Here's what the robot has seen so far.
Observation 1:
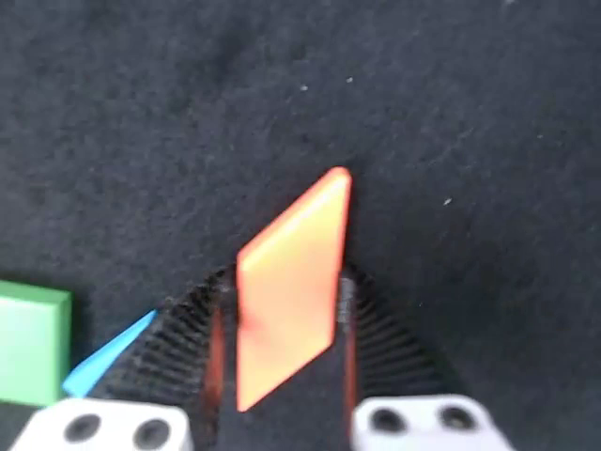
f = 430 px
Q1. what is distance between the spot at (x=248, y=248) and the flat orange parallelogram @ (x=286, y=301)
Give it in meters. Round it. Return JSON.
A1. {"value_m": 0.02}

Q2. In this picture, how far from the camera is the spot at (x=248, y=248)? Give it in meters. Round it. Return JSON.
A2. {"value_m": 0.12}

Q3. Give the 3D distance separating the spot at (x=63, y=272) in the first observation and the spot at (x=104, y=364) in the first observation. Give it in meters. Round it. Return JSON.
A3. {"value_m": 0.03}

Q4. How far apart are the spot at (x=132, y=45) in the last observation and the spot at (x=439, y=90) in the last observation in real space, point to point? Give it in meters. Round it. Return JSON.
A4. {"value_m": 0.08}

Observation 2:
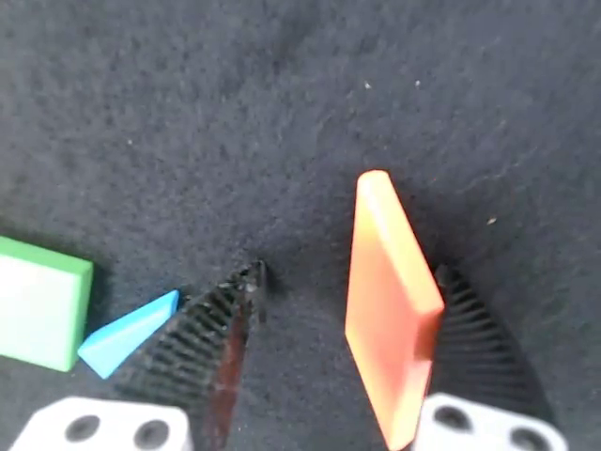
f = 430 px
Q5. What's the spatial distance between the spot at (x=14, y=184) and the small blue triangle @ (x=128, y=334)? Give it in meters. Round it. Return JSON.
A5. {"value_m": 0.05}

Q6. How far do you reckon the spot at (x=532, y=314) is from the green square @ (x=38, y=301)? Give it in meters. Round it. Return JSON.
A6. {"value_m": 0.14}

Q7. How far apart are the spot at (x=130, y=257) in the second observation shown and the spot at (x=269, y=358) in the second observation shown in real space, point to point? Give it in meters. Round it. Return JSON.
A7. {"value_m": 0.05}

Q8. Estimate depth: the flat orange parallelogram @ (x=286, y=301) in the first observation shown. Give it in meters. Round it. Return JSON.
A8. {"value_m": 0.12}

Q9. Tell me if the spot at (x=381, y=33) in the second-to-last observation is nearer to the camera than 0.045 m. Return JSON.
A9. {"value": false}

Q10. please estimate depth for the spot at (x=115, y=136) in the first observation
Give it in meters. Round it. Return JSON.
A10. {"value_m": 0.11}

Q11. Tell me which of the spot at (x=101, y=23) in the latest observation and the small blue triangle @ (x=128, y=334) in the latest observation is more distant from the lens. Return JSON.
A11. {"value": "small blue triangle @ (x=128, y=334) in the latest observation"}

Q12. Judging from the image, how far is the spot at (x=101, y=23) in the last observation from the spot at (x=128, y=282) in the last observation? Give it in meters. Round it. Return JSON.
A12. {"value_m": 0.07}

